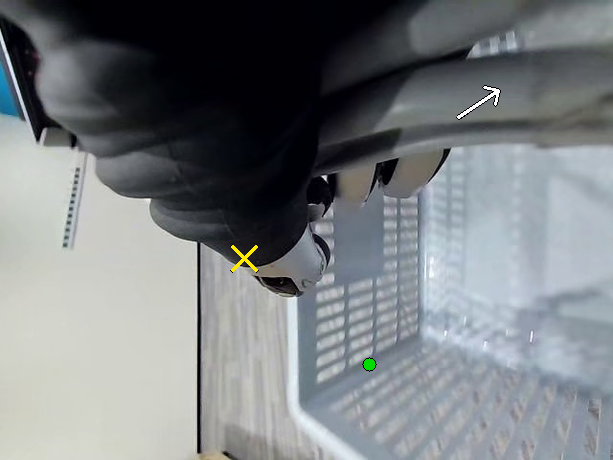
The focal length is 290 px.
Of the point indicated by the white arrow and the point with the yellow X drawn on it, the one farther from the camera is the point with the yellow X drawn on it.
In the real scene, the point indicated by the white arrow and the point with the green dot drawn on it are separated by 293 millimeters, point to point.
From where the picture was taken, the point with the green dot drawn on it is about 297 millimeters away.
